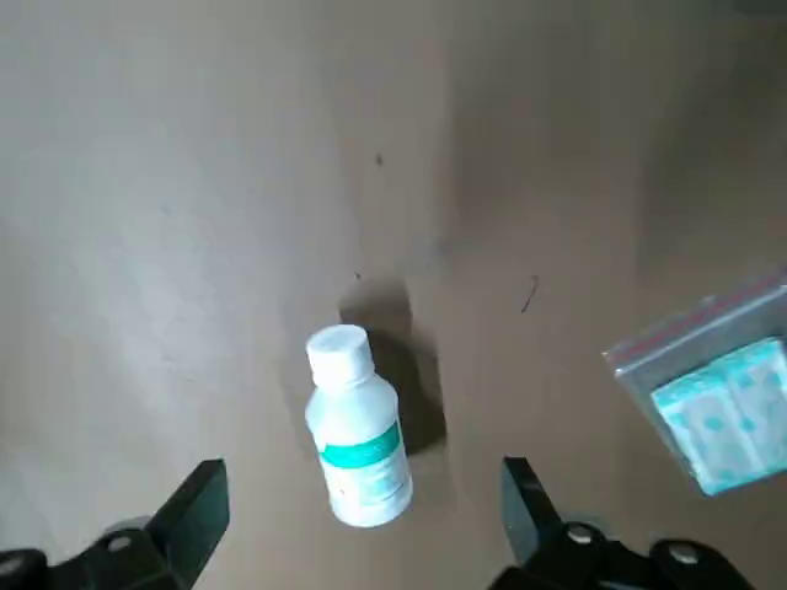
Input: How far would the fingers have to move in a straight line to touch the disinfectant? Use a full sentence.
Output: Measured from the fingertips, the disinfectant is 2.7 in away.
